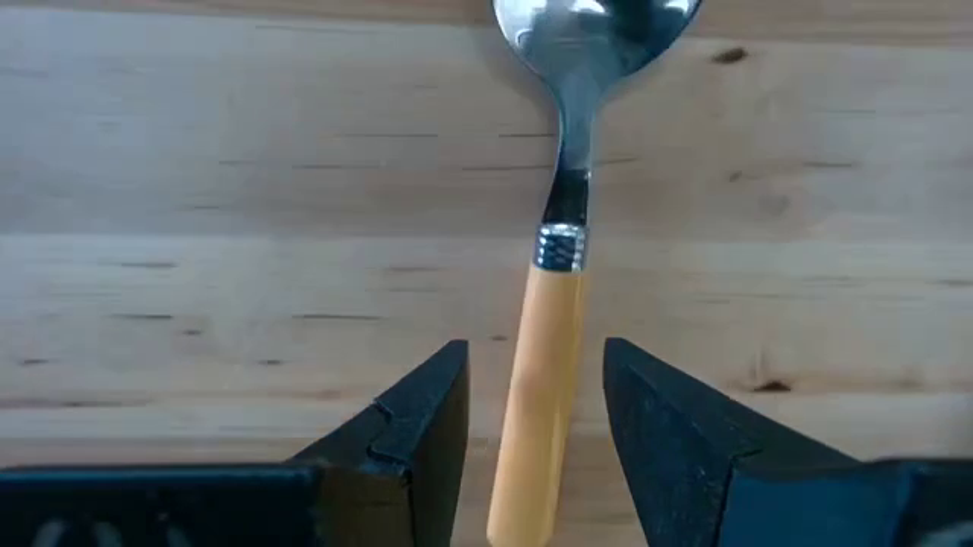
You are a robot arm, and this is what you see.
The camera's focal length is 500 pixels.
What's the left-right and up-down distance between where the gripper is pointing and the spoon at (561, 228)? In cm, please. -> right 0.4 centimeters and up 2.7 centimeters
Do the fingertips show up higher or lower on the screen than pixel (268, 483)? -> higher
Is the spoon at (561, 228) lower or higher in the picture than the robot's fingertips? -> higher
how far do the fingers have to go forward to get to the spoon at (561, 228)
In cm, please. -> 1.0 centimeters
